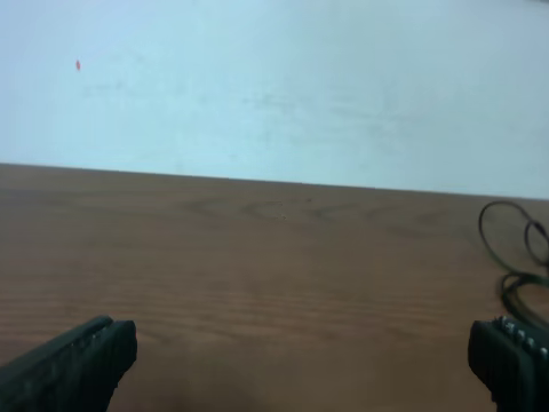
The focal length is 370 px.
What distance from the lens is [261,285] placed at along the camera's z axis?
17.37 inches

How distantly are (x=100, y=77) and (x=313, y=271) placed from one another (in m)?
0.41

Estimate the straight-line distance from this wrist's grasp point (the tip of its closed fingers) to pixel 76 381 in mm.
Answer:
50

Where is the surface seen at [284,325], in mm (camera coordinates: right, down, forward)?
(11, 127, 394)

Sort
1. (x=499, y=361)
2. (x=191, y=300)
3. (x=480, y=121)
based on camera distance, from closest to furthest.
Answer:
1. (x=499, y=361)
2. (x=191, y=300)
3. (x=480, y=121)

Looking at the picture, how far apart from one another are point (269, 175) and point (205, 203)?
13.7cm

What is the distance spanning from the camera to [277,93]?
0.59m

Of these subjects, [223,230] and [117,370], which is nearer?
[117,370]

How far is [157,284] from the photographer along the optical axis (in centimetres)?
42.6

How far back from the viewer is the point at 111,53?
0.54 m

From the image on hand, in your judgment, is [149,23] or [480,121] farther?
[480,121]

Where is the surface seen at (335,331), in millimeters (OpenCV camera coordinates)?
(66, 135, 394)

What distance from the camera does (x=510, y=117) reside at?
2.152 ft

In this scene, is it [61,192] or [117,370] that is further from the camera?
[61,192]

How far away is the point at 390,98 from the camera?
2.019 ft

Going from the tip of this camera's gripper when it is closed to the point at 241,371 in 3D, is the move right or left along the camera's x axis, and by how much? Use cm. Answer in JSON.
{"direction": "left", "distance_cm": 3.6}

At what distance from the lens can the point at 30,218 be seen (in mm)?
502

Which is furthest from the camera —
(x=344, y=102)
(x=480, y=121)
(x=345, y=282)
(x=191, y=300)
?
(x=480, y=121)

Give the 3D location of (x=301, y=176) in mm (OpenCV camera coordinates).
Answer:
(50, -53, 671)

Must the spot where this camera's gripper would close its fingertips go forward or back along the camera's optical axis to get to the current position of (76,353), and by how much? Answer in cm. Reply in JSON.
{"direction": "back", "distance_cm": 1.9}

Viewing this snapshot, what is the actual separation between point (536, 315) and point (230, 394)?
0.39 metres

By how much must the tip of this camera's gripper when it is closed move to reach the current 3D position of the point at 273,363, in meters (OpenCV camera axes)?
(-0.007, 0.115, 0.258)

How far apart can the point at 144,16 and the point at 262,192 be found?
30.6cm

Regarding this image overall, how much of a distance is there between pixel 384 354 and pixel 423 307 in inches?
3.88

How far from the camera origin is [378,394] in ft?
1.10

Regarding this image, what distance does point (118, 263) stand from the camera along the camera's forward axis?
0.45 metres

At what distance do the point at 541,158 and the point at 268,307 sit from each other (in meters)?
0.66
